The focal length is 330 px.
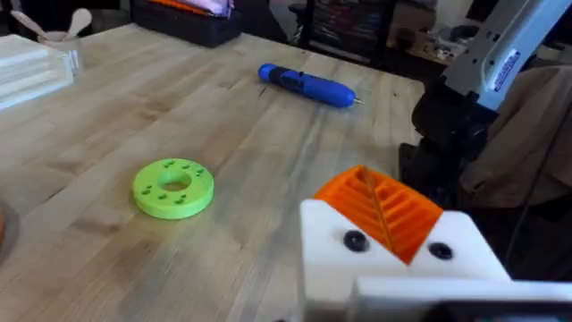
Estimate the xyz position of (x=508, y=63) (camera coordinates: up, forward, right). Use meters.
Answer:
(0.118, 0.378, 0.262)

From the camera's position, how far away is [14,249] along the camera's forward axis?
298 mm

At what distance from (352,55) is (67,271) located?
6.099 feet

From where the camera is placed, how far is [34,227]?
320mm

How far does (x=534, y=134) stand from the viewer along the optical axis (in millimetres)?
1078

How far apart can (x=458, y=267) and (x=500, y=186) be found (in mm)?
1337

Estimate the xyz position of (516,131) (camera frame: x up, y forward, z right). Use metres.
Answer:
(0.113, 1.111, 0.794)

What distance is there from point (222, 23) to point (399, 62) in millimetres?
1302

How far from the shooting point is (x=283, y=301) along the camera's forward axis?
1.001ft

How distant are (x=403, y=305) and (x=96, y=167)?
1.355 feet

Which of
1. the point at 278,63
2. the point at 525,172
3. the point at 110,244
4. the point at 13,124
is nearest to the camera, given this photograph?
the point at 110,244

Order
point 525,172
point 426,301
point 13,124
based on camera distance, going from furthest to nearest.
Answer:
1. point 525,172
2. point 13,124
3. point 426,301

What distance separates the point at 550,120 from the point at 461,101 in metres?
0.918

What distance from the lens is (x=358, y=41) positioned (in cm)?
185.1

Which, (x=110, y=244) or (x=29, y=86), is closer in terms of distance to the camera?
(x=110, y=244)

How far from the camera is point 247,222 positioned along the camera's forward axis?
0.376 meters

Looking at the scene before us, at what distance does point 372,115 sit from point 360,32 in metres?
1.352

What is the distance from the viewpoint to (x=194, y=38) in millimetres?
801

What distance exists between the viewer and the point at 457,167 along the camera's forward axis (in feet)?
1.412

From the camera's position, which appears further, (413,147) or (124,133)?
(413,147)

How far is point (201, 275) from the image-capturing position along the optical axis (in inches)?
12.24

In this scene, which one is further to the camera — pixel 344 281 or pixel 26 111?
pixel 26 111

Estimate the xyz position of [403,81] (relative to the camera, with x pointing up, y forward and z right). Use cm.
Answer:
(21.7, 86.0, 31.7)
